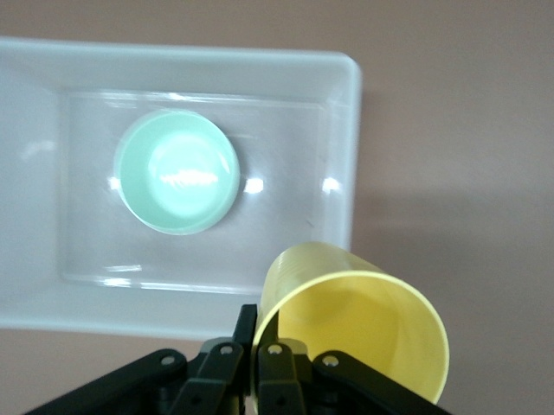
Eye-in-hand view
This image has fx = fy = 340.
Operator: Measured horizontally, which side edge of the photo is a shorter distance from the green bowl at 176,160: right or left?
Robot: Left
Operator: To centre the green bowl at 176,160 in the shot, which way should the camera pan, left or right?
Robot: Left
